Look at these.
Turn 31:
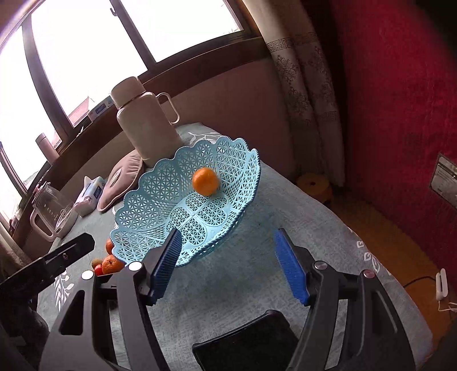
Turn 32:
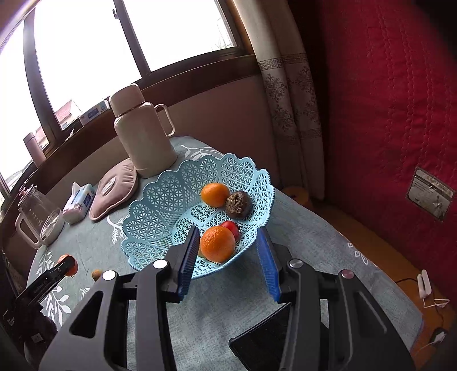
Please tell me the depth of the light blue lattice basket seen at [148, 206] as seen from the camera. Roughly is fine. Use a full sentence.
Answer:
From where the picture was taken, the light blue lattice basket seen at [148, 206] is about 11 in away.
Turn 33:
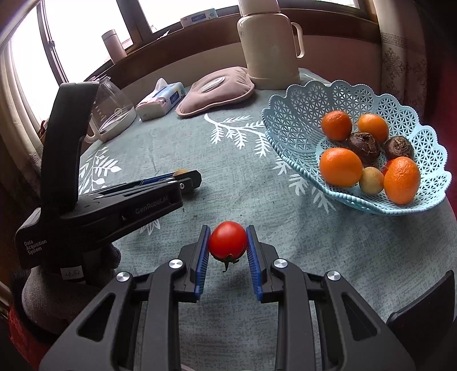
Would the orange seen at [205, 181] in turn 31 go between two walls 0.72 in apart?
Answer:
no
